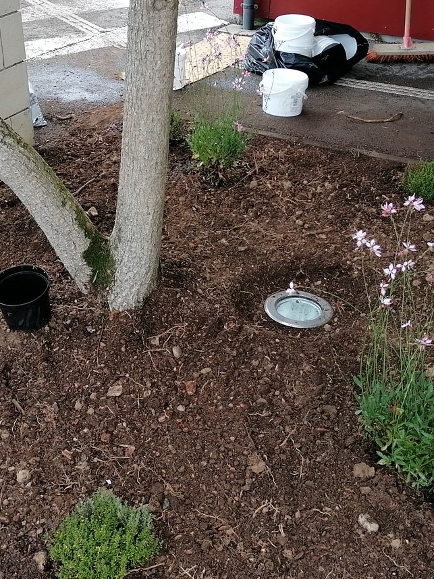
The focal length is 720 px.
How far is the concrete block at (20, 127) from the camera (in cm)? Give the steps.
Endpoints: (16, 113), (31, 145)
Real size ≈ 22.7 cm
Apparent size = √((31 − 16)² + (145 − 113)²) = 35 px
Depth = focal length × real size / apparent size = 720 × 22.7 / 35 = 467.0 cm
